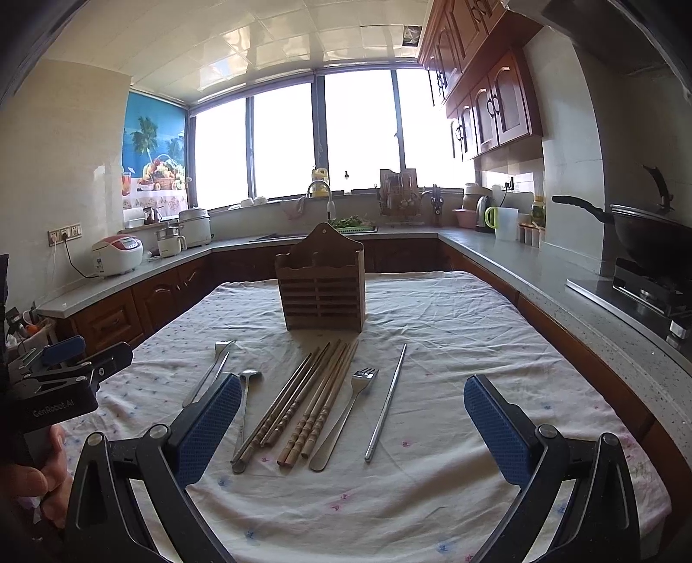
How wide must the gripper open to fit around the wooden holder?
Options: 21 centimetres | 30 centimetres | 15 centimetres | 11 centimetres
15 centimetres
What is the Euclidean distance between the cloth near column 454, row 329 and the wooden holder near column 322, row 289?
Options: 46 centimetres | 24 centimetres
24 centimetres
